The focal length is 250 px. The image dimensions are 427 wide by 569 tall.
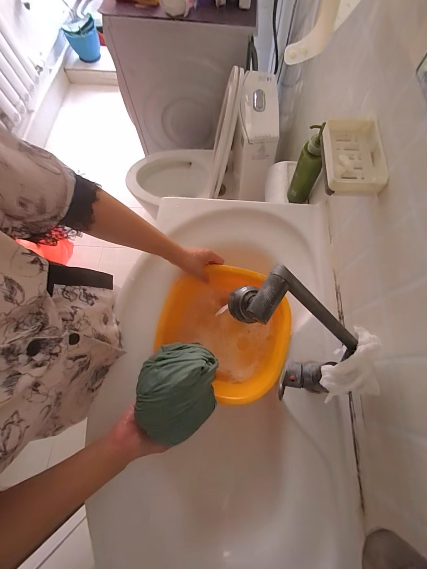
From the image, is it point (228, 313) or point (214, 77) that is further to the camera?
point (214, 77)

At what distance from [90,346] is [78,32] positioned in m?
2.688

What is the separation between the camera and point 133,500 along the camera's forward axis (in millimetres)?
522

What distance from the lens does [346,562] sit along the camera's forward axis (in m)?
0.429

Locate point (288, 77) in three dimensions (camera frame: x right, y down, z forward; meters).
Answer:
(0.377, -1.032, 1.185)

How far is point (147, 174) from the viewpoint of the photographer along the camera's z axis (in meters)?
1.411

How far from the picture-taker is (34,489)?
0.338 m

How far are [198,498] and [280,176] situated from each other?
868mm

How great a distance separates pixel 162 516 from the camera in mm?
504

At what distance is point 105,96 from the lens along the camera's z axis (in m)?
2.214

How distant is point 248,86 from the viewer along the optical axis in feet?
3.067

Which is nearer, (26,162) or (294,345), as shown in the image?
(26,162)

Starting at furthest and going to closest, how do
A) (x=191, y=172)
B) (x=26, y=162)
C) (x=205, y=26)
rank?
(x=191, y=172) > (x=205, y=26) > (x=26, y=162)

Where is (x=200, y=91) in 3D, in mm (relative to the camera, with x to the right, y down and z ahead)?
(-58, -912, 1150)

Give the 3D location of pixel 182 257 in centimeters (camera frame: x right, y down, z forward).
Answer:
(-6.2, -5.5, 50.3)

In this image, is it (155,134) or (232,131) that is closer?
(232,131)

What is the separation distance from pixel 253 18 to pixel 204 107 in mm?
377

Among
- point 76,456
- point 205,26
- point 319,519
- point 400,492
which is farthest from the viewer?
point 205,26

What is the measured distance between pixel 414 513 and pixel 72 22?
3.064m

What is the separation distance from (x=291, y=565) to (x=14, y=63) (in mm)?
2531

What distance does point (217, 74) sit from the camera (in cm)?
103.7

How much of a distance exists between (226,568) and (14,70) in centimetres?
246.6

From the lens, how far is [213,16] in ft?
3.045
